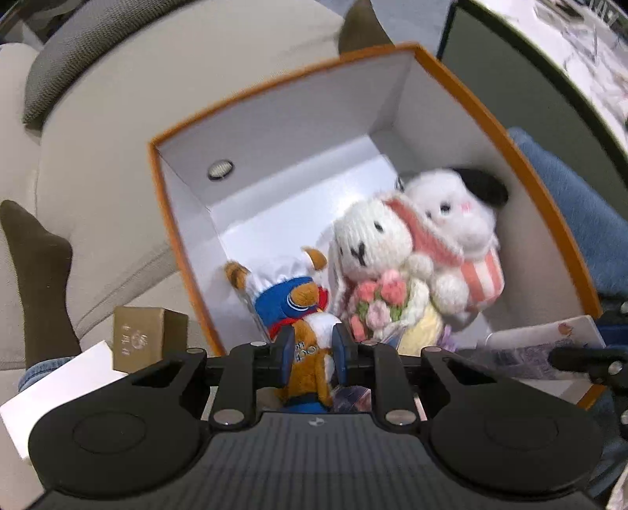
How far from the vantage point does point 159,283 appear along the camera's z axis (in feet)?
0.768

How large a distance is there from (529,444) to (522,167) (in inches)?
5.90

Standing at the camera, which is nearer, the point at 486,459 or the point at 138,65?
the point at 486,459

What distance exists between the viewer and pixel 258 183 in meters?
0.238

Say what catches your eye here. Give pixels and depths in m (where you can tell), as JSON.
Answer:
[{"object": "black ear", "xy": [484, 186], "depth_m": 0.155}, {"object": "white crocheted yarn rabbit", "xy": [373, 251], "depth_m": 0.155}, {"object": "beige woven-cloth sofa", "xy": [117, 117], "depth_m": 0.281}, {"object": "blue sailor jacket", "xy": [302, 311]}, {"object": "orange-rimmed white cardboard box", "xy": [463, 98], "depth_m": 0.149}, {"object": "small gold paper carton", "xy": [146, 334], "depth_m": 0.198}]

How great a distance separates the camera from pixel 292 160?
0.234 meters

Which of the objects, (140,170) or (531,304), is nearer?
(531,304)

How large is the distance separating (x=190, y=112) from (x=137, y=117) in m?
0.083

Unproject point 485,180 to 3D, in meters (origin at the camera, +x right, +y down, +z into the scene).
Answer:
(0.102, -0.054, 0.155)

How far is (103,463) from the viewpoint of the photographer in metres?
0.036

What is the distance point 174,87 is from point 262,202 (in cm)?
21.5

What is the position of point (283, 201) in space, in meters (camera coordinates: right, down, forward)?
(-0.028, -0.053, 0.234)

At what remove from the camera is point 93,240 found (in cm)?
24.7

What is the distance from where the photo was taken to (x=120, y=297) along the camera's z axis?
0.765 feet

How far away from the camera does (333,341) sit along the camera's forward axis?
12.8 centimetres

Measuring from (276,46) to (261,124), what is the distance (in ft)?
0.632

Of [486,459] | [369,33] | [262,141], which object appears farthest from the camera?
[369,33]

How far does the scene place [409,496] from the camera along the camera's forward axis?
37 mm
